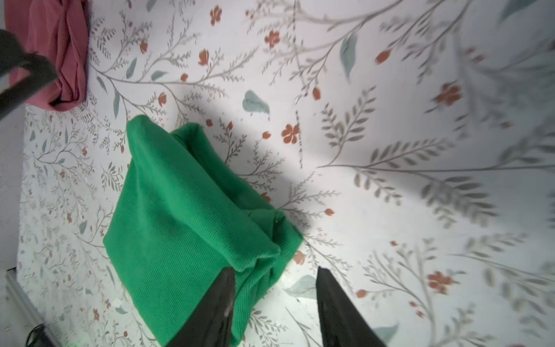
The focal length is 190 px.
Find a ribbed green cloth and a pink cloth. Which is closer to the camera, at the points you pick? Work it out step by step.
Ribbed green cloth: at (193, 223), depth ≈ 14.4 cm
Pink cloth: at (47, 24), depth ≈ 28.9 cm
Depths: 14.4 < 28.9
Closer to the camera: ribbed green cloth
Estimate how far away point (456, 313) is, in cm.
12.5
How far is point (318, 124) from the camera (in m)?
0.16
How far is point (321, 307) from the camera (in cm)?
8.7
